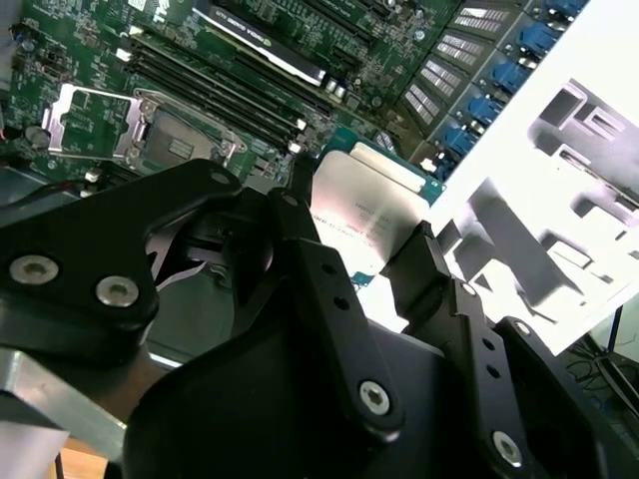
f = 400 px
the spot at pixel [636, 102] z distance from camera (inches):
12.9
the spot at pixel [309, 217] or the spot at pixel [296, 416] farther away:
spot at pixel [309, 217]
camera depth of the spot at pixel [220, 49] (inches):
12.0
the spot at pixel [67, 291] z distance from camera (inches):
2.5
